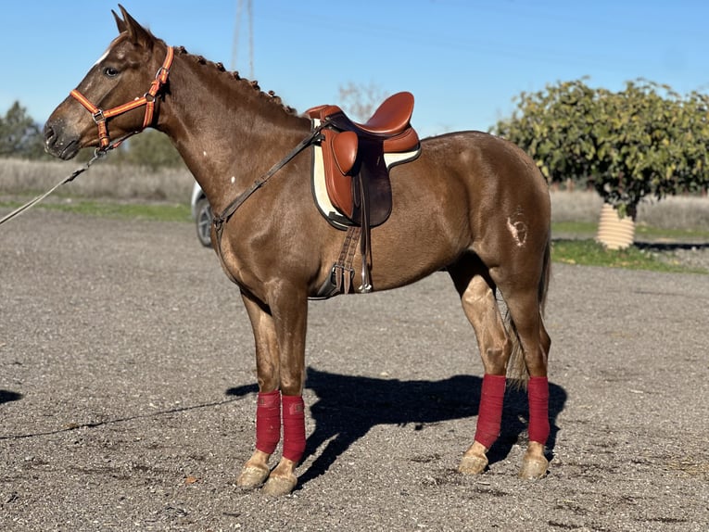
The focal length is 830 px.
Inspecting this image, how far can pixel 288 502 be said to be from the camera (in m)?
4.54

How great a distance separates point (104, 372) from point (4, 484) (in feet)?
9.38

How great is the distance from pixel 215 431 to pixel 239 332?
3.73m

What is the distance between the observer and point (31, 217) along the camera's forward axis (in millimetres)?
22433

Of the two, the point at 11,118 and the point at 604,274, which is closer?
the point at 604,274

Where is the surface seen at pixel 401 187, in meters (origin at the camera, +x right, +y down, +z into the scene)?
(0.28, -0.47, 5.00)

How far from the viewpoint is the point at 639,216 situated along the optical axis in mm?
29615

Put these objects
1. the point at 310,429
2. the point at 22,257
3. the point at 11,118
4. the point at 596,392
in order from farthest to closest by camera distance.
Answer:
the point at 11,118 > the point at 22,257 > the point at 596,392 > the point at 310,429

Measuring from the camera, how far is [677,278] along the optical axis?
15.2 metres

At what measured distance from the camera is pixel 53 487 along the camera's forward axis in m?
4.59

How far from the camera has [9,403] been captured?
6334mm

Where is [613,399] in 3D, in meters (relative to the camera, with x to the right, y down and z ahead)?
(2.17, 1.12, 7.00)

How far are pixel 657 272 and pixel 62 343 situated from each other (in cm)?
1162

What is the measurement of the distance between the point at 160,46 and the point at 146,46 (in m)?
0.10

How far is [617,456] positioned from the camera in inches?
214

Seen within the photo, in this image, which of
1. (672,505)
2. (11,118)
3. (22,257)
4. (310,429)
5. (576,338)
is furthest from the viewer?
(11,118)

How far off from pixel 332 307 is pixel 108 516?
24.2 feet

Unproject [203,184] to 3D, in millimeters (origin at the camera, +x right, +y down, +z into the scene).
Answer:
(-872, -468, 4816)

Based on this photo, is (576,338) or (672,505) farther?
(576,338)

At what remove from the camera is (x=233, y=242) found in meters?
4.66

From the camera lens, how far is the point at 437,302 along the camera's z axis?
12.0 metres

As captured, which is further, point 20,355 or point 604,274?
point 604,274

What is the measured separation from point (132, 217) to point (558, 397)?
19.8 m
